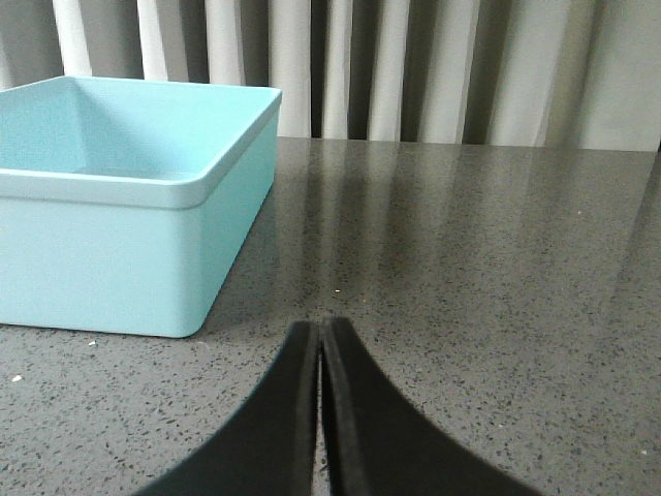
From where the camera sits, does pixel (189, 135) lie nearer than pixel (146, 412)? Write 1 for yes and 0 for no.
0

what depth is pixel (202, 103) at
Give it in centimeters.
approximately 53.9 cm

Give the depth of pixel (135, 323) relative to the camera. Give it in centimeters.
approximately 30.7 cm

Pixel (350, 249): more than 80 cm from the lens or not? Write 1 for yes and 0 for no.
0

What's the spatial distance between pixel (202, 103) and pixel (350, 249) in centimeters?
approximately 24.0 cm

